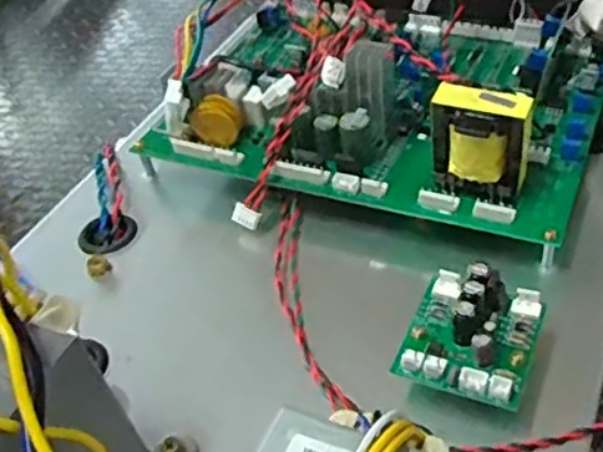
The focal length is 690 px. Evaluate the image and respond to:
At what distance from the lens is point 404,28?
0.46 meters

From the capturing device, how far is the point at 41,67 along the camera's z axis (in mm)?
1434

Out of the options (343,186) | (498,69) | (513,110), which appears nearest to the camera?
(513,110)

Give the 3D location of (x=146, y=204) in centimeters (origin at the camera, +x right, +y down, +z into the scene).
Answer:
(-8.8, -1.2, 41.6)

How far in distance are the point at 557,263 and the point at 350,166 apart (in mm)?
116

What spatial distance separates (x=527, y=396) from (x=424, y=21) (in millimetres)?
280

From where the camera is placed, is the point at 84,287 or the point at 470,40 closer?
the point at 84,287

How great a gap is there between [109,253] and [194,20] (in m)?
0.15

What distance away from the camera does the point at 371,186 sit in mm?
351

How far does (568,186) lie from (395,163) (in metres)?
0.09

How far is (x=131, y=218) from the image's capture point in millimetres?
400

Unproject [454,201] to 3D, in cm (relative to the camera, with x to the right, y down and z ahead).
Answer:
(7.6, -1.2, 33.5)

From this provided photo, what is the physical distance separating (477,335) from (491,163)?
98 millimetres

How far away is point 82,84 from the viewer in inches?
53.69

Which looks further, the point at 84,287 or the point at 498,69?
the point at 498,69

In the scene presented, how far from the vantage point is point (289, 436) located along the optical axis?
0.22 m

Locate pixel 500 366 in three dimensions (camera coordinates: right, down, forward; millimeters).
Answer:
(80, 56, 267)

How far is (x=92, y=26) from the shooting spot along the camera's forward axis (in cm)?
151.0

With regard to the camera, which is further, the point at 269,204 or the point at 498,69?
the point at 498,69

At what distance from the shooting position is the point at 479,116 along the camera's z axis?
1.015 ft

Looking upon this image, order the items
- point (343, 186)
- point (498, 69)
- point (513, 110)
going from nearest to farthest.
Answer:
point (513, 110) → point (343, 186) → point (498, 69)

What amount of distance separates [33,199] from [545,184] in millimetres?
919

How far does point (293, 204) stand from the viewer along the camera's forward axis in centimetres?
37.7
